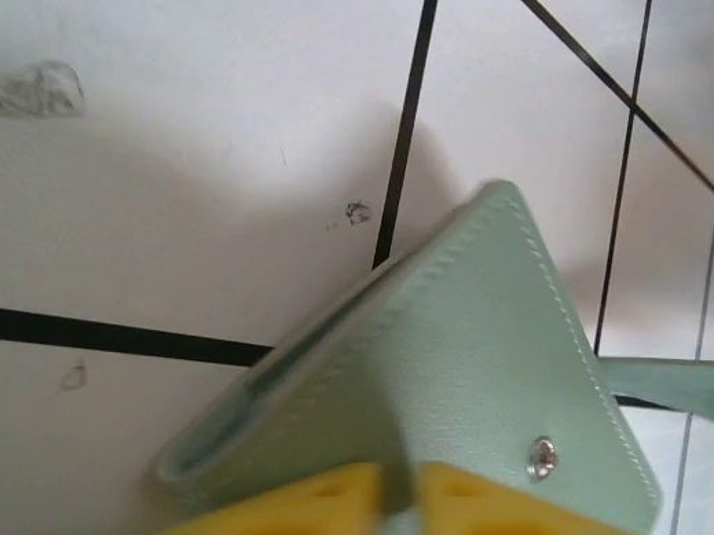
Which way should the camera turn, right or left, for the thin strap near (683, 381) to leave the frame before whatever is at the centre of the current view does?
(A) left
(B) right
A

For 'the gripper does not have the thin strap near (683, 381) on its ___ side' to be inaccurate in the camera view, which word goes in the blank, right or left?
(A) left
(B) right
B

